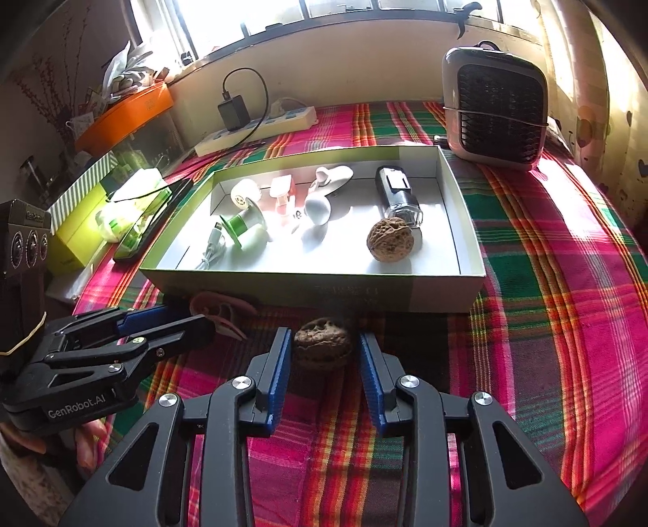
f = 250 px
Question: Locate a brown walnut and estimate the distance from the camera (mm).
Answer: (322, 345), 110mm

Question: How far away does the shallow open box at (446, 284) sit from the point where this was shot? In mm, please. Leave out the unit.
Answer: 109

